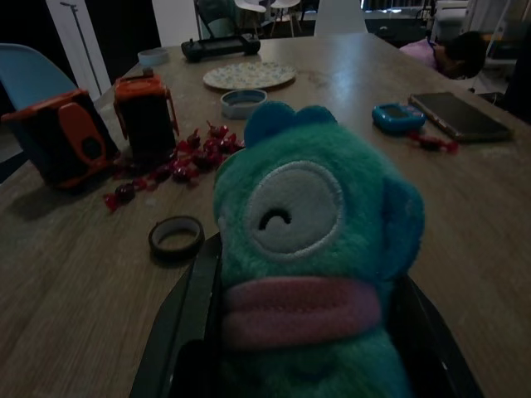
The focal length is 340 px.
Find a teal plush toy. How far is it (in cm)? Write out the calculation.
Pixel: (319, 219)
Opposite edges: (222, 249), (417, 249)
Size in the image = 417 - 222 = 195 px
True size ~ 4.6 cm
Depth = focal length * true size / size in the image = 340 * 4.6 / 195 = 8.0 cm
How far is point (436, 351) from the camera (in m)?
0.07
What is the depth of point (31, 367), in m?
0.20
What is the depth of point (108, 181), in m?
0.38
